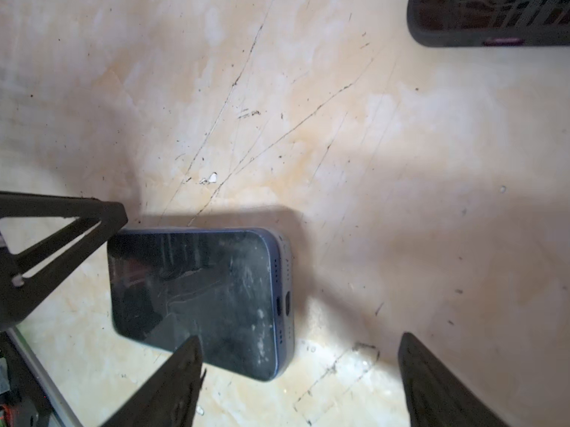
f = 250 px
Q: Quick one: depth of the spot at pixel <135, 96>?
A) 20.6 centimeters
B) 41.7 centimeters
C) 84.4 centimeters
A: A) 20.6 centimeters
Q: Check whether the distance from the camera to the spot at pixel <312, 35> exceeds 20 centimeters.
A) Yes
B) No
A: B) No
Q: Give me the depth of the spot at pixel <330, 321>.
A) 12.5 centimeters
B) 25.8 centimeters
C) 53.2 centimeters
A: A) 12.5 centimeters
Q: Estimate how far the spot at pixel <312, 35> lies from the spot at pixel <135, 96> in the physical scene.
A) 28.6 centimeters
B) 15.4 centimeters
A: B) 15.4 centimeters
